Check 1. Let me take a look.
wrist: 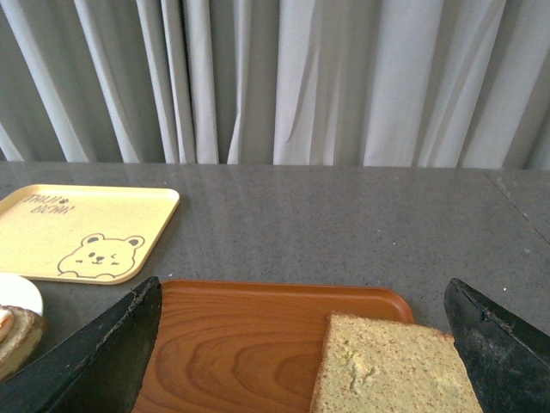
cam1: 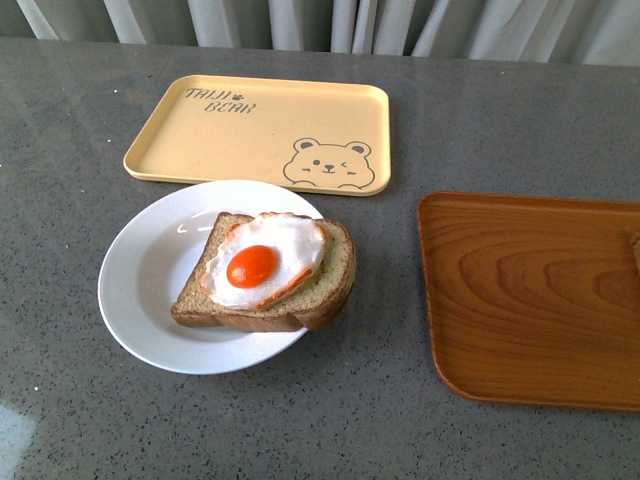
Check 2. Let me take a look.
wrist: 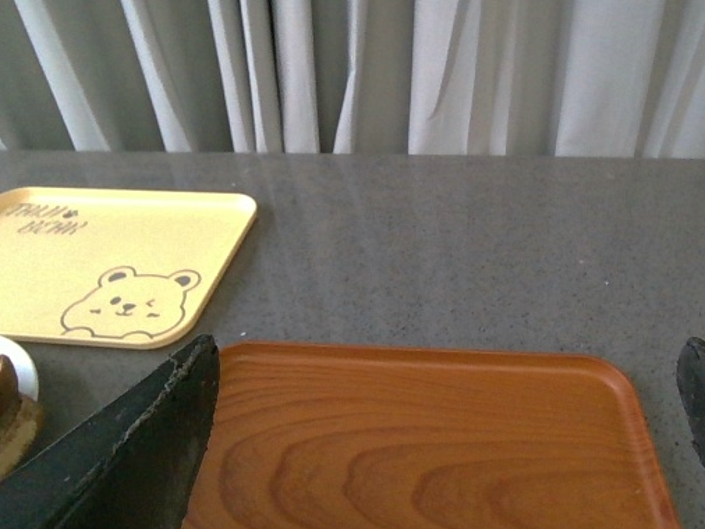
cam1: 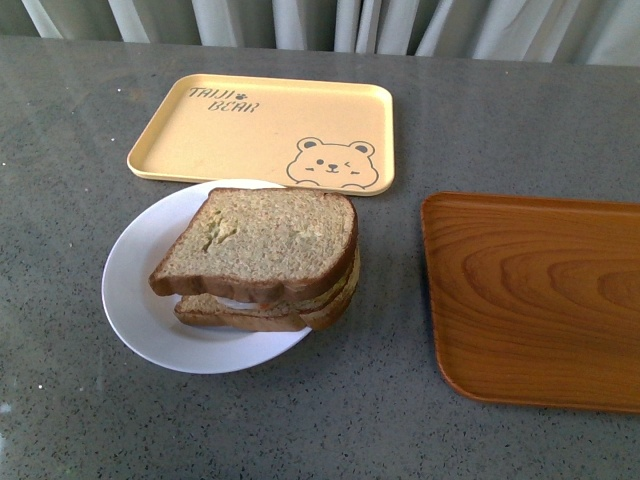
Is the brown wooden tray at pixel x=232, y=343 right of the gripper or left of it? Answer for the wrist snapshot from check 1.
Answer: left
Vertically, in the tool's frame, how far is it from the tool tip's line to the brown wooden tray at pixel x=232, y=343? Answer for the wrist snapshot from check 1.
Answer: down 22.8 centimeters
